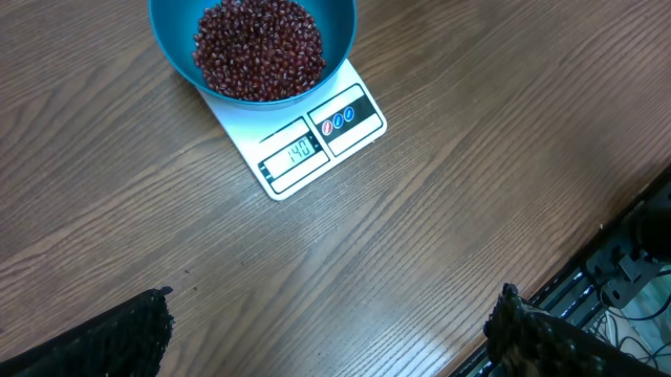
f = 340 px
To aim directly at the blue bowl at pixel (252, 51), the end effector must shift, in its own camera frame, up.
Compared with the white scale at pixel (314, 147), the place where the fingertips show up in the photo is lower.
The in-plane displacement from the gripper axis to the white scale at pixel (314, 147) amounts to 2.4 centimetres left and 4.6 centimetres down.
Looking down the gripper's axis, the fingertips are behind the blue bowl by 27.6 centimetres.
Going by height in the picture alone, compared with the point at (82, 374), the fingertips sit higher.
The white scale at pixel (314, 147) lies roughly 27.8 centimetres from the fingertips.
